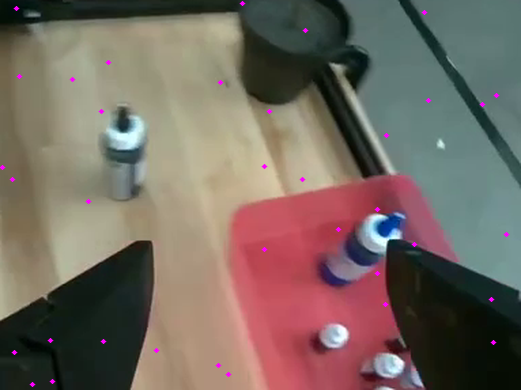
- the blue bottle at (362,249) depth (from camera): 0.35 metres
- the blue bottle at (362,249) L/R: right
